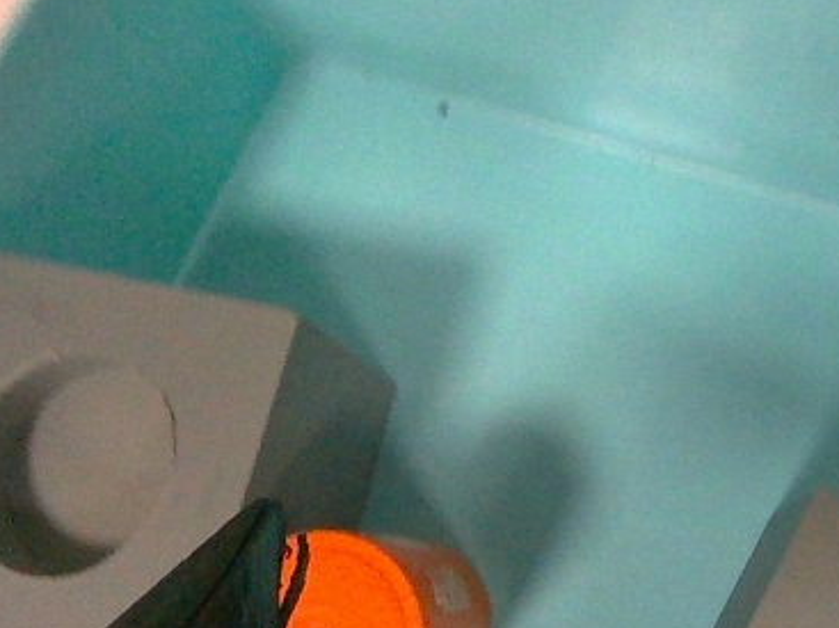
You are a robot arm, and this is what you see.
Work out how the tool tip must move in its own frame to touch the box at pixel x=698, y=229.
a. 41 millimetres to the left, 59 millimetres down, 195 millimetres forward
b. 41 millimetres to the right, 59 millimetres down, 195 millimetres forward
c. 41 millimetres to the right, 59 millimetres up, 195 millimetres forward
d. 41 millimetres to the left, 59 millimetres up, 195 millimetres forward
b
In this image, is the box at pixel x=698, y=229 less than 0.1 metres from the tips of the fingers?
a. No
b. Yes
a
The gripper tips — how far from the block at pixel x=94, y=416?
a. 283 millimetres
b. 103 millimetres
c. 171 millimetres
c
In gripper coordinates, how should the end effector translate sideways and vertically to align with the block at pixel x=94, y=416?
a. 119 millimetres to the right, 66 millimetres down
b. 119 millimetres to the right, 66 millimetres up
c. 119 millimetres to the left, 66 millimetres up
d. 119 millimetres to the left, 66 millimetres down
d
